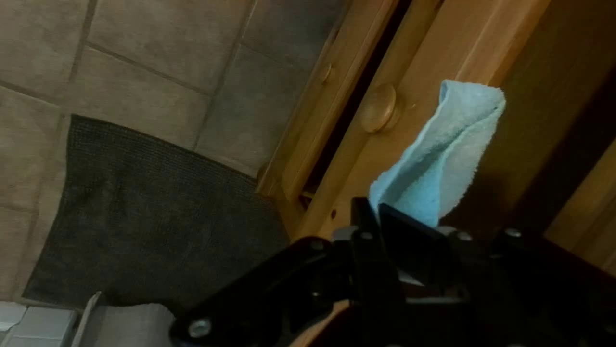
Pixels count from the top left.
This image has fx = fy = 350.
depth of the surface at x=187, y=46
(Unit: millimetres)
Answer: 843 millimetres
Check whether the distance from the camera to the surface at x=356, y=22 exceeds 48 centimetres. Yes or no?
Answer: Yes
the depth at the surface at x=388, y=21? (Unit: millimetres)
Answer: 630 millimetres
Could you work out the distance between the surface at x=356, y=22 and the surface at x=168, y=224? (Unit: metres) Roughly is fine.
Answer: 0.73 metres
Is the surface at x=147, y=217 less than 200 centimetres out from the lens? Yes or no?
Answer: Yes
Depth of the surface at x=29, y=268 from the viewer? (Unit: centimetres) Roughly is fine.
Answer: 96 centimetres
